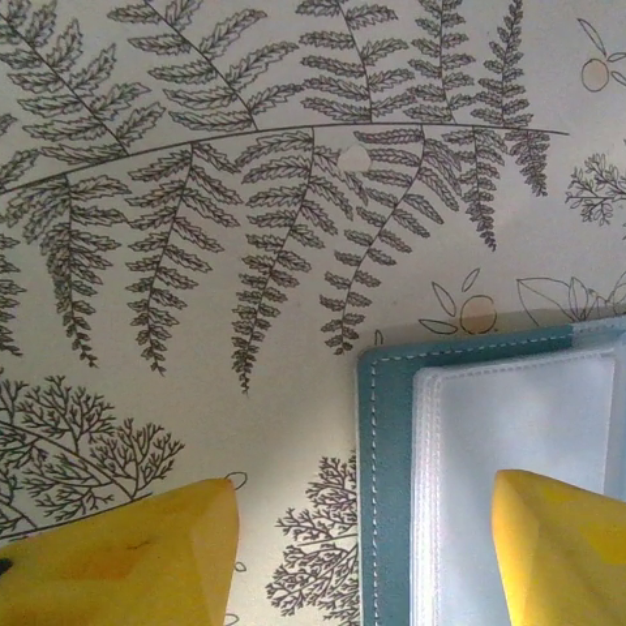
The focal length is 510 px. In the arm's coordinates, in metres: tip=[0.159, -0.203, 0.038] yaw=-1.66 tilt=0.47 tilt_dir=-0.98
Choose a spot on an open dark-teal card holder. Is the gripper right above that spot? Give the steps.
Open dark-teal card holder: pixel (384, 442)
Spot straight below the gripper: (321, 445)
Error right in the picture ~ 0.014 m
Error up in the picture ~ -0.001 m
Picture right, in the arm's axes = (cos(yaw), sin(yaw)) = (cos(-1.66), sin(-1.66)) = (-0.089, -0.996)
Picture up, in the arm's axes = (-sin(yaw), cos(yaw)) = (0.996, -0.089)
Move = error right * picture right + error up * picture up = 0.014 * (-0.089, -0.996) + (-0.001) * (0.996, -0.089) = (-0.002, -0.014) m
Goal = tip + move = (0.159, -0.203) + (-0.002, -0.014) = (0.157, -0.217) m
Distance to move = sqrt((-0.002)**2 + (-0.014)**2) = 0.014 m
Lined up (within 0.02 m)? 0.014 < 0.02, so yes
